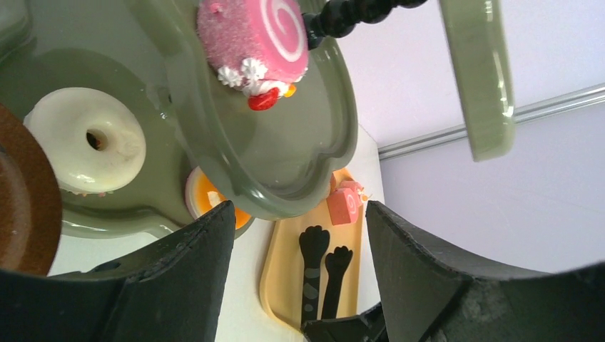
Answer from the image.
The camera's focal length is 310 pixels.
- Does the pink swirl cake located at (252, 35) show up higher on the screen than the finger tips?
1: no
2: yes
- 2
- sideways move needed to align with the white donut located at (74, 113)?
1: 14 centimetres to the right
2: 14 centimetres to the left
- 2
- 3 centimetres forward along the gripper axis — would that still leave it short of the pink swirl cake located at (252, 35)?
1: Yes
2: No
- 1
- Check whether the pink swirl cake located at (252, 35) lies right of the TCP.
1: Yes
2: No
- 2
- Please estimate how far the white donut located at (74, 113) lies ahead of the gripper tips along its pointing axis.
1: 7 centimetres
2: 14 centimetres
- 1
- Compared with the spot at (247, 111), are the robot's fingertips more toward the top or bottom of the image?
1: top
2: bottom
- 2
